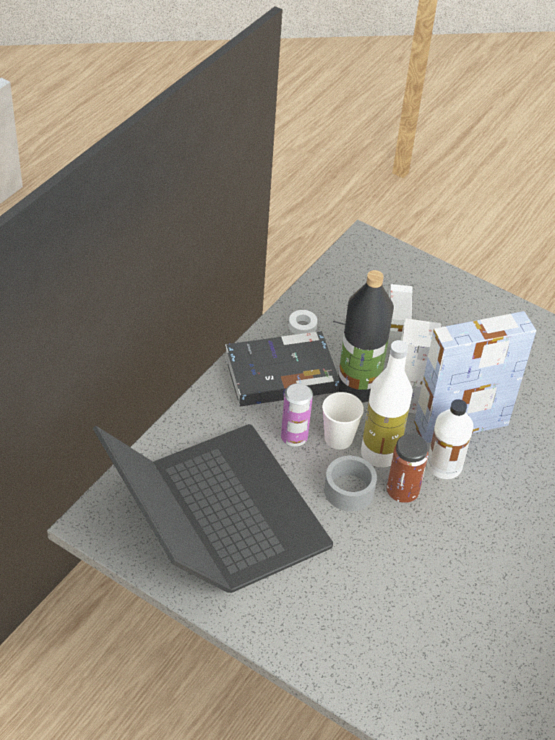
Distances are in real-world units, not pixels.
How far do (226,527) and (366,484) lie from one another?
0.289 m

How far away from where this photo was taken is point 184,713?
2881 millimetres

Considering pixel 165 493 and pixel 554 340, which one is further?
pixel 554 340

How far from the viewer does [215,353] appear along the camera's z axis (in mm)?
3255

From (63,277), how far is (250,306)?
2.982ft

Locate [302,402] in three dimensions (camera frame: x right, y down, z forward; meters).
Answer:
(0.047, 0.060, 2.398)

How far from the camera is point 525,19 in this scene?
4768 mm

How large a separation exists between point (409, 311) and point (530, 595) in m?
0.654

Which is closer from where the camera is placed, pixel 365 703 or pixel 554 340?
pixel 365 703

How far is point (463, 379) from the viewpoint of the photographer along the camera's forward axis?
2.402 m

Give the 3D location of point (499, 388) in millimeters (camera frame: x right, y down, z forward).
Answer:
(427, 35, 2458)

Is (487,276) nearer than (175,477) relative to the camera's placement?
No

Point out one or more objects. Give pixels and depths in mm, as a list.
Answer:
- bottle [450,441]: 2379 mm

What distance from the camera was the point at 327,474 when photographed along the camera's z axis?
2.394m

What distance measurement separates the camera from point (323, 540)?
2.337 metres

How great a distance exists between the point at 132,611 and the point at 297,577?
869 mm

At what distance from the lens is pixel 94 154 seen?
235.8 centimetres

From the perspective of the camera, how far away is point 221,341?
3251 mm
